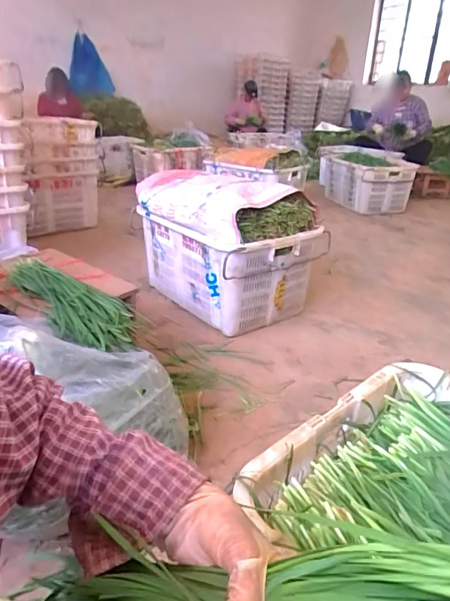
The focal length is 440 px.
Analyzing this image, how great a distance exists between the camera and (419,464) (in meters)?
0.58

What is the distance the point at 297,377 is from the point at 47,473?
112.6 cm

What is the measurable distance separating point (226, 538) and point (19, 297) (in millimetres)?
1085

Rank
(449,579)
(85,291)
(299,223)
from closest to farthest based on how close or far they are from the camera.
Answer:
(449,579) → (85,291) → (299,223)

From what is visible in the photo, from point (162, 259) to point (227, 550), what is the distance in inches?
63.28

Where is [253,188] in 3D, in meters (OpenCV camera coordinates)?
(0.098, -0.384, 1.503)

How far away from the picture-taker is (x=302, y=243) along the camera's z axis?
1595 mm

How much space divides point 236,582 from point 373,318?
1.74 metres

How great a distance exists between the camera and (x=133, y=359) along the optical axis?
1013 millimetres

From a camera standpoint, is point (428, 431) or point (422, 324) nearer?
point (428, 431)

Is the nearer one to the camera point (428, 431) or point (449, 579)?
point (449, 579)

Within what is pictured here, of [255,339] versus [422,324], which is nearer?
[255,339]

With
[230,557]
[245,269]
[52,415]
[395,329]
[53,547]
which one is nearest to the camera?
[230,557]

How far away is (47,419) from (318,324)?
141.8 cm

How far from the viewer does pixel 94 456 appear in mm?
360

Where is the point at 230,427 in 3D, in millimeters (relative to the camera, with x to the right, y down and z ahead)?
(16, 355, 1222)

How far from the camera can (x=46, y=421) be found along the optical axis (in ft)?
1.22

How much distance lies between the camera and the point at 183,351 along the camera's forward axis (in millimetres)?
1518

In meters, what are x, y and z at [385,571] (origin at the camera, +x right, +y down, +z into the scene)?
(0.087, 0.147, 0.237)

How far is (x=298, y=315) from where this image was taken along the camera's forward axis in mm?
1742

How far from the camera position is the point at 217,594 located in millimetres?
293

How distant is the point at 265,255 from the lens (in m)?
1.46

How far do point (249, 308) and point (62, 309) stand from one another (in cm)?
69.7
